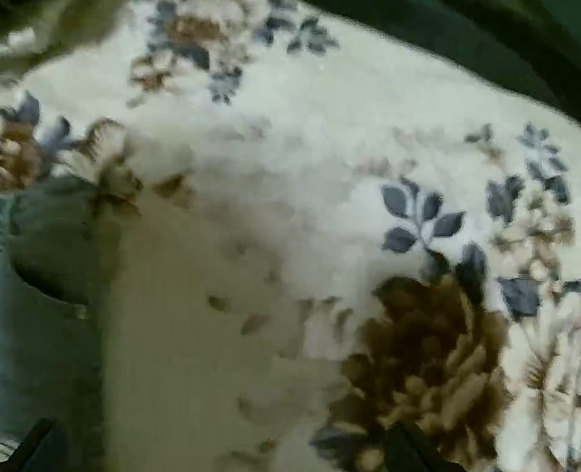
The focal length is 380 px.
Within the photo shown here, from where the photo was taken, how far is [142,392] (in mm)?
237

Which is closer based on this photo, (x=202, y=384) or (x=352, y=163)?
(x=202, y=384)

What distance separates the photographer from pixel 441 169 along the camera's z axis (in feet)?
0.937

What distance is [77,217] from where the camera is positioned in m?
0.277

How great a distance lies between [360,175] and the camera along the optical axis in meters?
0.283

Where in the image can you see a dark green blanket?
(505, 21)

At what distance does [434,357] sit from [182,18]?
1.273ft

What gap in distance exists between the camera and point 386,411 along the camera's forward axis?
0.233 metres

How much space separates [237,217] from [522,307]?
0.753ft

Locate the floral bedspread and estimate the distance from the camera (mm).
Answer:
(291, 241), 267 mm

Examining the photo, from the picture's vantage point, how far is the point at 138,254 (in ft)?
0.876

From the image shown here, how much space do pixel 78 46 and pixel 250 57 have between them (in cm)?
20.7

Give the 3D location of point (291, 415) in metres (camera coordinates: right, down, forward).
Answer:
(0.003, 0.118, 0.233)

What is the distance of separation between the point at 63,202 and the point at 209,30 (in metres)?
0.217

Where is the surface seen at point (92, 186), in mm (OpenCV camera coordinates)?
(-161, -48, 286)

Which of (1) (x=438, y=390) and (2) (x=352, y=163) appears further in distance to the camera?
(2) (x=352, y=163)

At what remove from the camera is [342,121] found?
29.7 centimetres

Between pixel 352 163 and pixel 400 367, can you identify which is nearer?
pixel 400 367

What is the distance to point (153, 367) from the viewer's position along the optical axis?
0.242 meters
